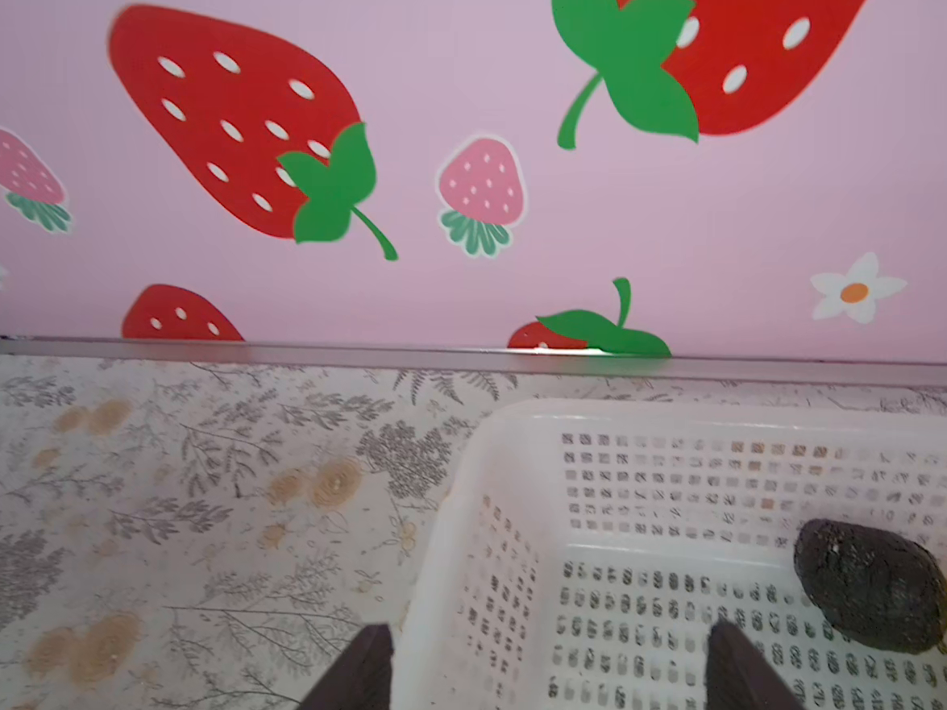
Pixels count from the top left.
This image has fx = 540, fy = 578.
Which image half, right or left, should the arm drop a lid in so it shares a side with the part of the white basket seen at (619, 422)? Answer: Right
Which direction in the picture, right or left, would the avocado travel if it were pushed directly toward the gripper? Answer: Left
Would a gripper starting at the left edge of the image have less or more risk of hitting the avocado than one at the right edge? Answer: Less
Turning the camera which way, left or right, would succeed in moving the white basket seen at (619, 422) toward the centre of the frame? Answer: Right
